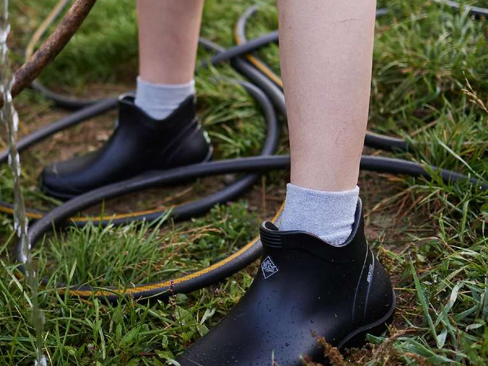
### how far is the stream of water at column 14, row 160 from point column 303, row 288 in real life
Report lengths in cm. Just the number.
31.6

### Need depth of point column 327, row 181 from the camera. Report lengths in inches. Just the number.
43.1

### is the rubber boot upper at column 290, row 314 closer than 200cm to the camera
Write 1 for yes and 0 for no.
1

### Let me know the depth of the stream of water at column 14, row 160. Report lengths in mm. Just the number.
1023

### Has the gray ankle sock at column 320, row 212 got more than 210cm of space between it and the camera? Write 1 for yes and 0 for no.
0

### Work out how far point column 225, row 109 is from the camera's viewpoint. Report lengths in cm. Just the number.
164.4

